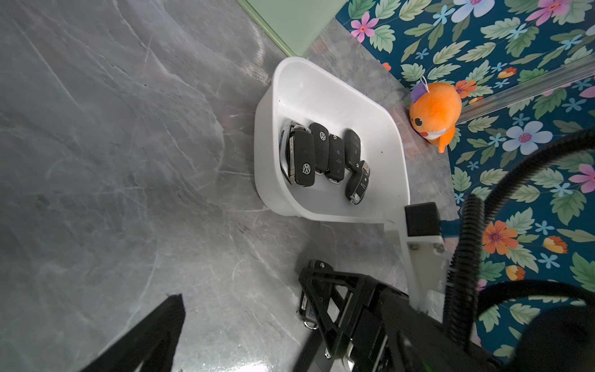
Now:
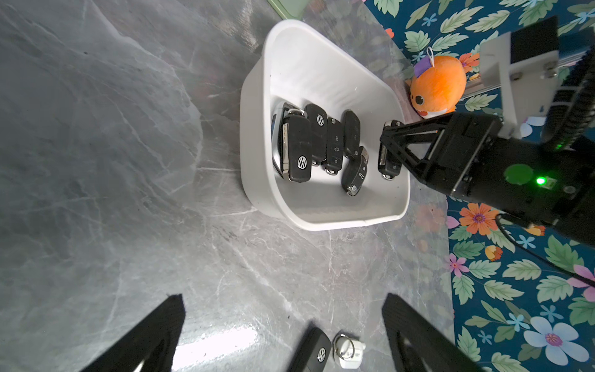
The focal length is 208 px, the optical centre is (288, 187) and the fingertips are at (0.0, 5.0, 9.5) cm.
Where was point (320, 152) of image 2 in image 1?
[323, 162]
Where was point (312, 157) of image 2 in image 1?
[315, 166]
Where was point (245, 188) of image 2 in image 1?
[257, 189]
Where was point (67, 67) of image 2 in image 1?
[132, 94]
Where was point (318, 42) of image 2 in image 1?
[318, 74]
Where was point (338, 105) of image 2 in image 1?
[339, 124]
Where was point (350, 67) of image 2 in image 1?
[347, 92]
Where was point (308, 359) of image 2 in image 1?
[315, 353]
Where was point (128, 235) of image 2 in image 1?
[165, 219]
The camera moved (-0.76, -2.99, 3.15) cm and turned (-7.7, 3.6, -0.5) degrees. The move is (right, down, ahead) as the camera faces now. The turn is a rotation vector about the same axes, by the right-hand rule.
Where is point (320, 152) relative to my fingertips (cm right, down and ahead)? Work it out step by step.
Match in image 1: (323, 162)
Lens distortion: small
Corrected for the turn = (323, 162) rotated by (7.7, -3.6, 0.5) degrees = (311, 134)
Shift in y = 134 − 152 = -18 px
Pixels from centre = 134 − 187 = -53 px
Depth = (focal length × move down − pixels from centre × move ahead) ÷ shift = (208 × (-2.99) − (-53) × 3.15) ÷ (-18) = (-621.92 − (-166.95)) ÷ (-18) = -454.97 ÷ (-18) = 25.3 cm
Right of the camera ≈ 4.0 cm
Down from the camera ≈ -4.0 cm
From the fingertips = (right, down, depth) − fingertips = (4.0, -4.0, 25.3) − (0.0, 5.0, 9.5) = (4.0, -9.0, 15.8) cm
Would closing now pinch that exact spot? no
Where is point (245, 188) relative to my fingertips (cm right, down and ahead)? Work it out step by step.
Match in image 1: (257, 189)
Lens distortion: small
Corrected for the turn = (257, 189) rotated by (7.7, -3.6, 0.5) degrees = (243, 160)
Shift in y = 160 − 188 = -28 px
Pixels from centre = 160 − 187 = -27 px
Depth = (focal length × move down − pixels from centre × move ahead) ÷ shift = (208 × (-2.99) − (-27) × 3.15) ÷ (-28) = (-621.92 − (-85.05)) ÷ (-28) = -536.87 ÷ (-28) = 19.2 cm
Right of the camera = (x − centre x) × depth ÷ focal length = (245 − 288) × 19.2 ÷ 208 = -4.0 cm
Down from the camera = (y − centre y) × depth ÷ focal length = (188 − 187) × 19.2 ÷ 208 = 0.1 cm
From the fingertips = (right, down, depth) − fingertips = (-4.0, 0.1, 19.2) − (0.0, 5.0, 9.5) = (-4.0, -4.9, 9.7) cm
Would closing now pinch that exact spot? no
